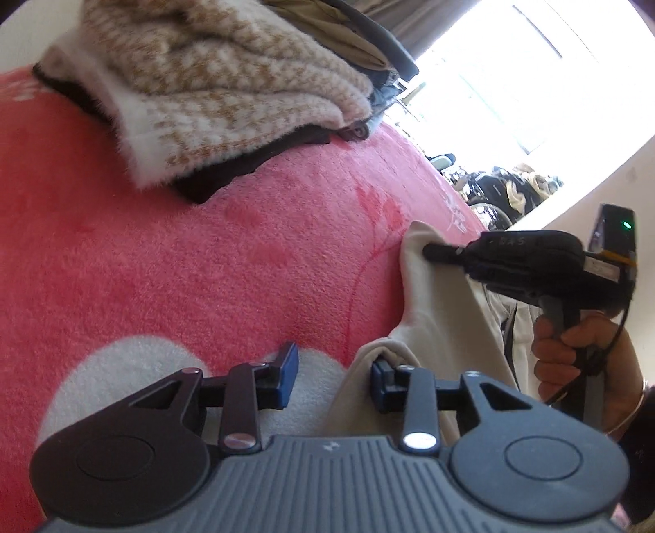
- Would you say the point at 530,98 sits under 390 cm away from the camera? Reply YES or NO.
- YES.
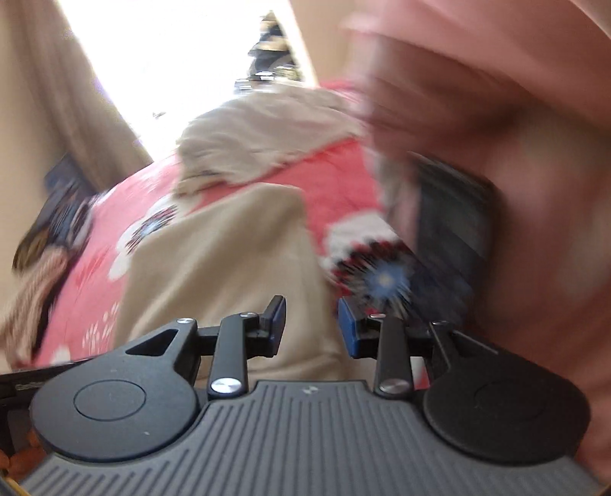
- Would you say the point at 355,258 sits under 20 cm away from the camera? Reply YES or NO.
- NO.
